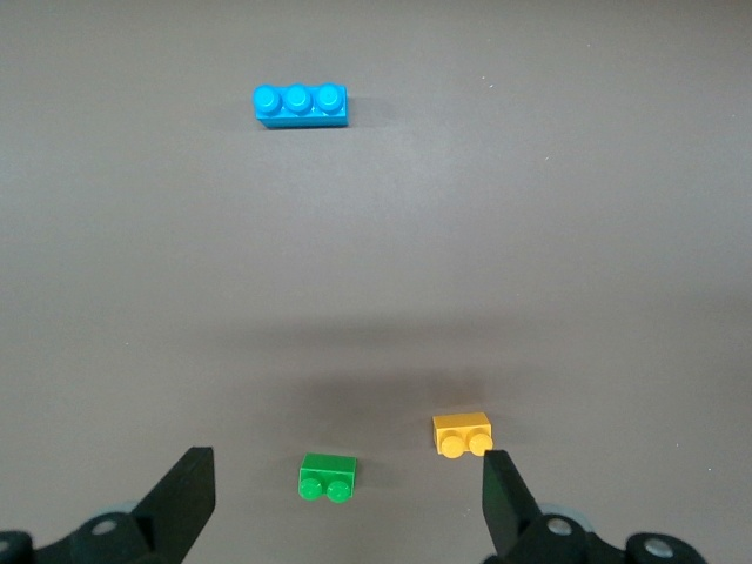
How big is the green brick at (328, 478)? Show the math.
True size ≈ 6.3 cm
Edge pixels: (299, 475), (354, 481)
Size in the image = √((354 − 299)² + (481 − 475)²) = 55 px
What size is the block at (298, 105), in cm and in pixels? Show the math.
True size ≈ 9.4 cm
Edge pixels: (254, 105), (347, 105)
Size in the image = 347 − 254 = 93 px
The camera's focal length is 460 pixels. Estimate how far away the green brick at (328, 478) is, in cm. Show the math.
Distance from the camera = focal length × true size / size in the image = 460 × 6.3 / 55 = 52.7 cm
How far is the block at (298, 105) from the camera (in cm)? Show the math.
Distance from the camera = focal length × true size / size in the image = 460 × 9.4 / 93 = 46.5 cm
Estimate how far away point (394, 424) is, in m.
0.551
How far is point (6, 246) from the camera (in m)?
0.523
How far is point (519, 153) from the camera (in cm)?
51.0
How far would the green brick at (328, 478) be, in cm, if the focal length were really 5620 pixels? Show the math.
Distance from the camera = focal length × true size / size in the image = 5620 × 6.3 / 55 = 643.7 cm
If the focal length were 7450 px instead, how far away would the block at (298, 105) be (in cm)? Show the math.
Distance from the camera = focal length × true size / size in the image = 7450 × 9.4 / 93 = 753.0 cm
